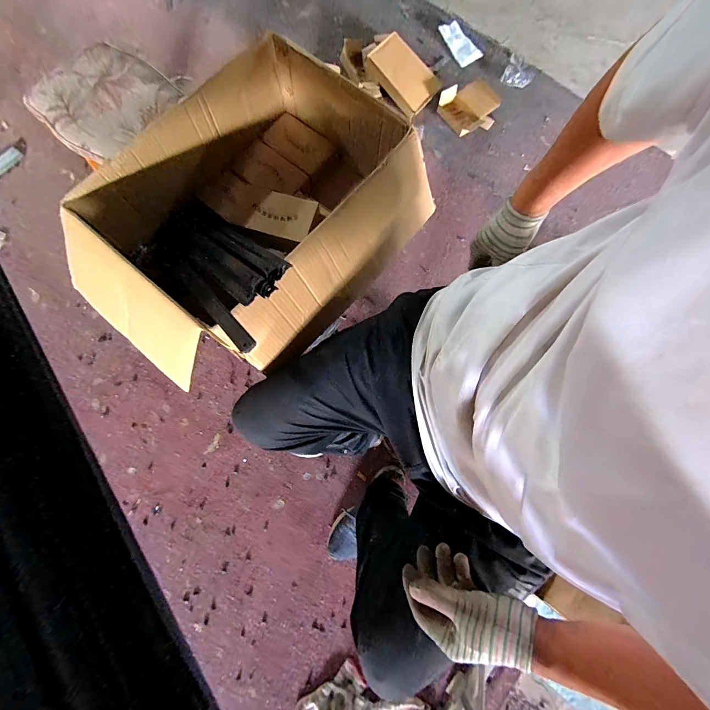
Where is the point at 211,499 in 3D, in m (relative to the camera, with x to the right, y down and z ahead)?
(-0.405, 0.410, 0.936)

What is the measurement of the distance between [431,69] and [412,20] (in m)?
0.392

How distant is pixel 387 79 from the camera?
1.250m

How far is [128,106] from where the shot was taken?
81.8 centimetres

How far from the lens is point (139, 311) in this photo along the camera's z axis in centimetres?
51.0

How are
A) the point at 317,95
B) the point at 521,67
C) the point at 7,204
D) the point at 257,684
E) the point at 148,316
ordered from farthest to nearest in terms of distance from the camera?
the point at 521,67 → the point at 7,204 → the point at 257,684 → the point at 317,95 → the point at 148,316

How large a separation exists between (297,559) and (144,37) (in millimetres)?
2101

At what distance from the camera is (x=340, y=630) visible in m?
0.871

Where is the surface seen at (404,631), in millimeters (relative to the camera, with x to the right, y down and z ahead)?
(74, 410, 491)

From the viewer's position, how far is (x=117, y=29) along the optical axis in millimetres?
1350

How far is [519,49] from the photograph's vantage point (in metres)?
1.375

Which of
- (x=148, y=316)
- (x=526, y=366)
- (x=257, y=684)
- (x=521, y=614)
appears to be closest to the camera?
(x=526, y=366)

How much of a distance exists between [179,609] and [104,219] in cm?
94.0

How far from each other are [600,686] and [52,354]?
140.2 centimetres

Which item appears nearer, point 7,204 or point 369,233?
point 369,233

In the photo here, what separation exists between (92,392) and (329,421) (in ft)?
2.962

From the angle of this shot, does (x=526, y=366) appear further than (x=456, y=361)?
No

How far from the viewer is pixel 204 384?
3.333 feet

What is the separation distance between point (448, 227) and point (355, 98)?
2.227 feet

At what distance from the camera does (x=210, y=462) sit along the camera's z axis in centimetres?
95.6

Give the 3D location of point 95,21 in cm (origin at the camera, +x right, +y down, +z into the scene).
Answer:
(-103.8, -133.7, 132.5)

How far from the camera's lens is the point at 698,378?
14.5 cm

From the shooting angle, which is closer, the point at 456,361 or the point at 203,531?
the point at 456,361
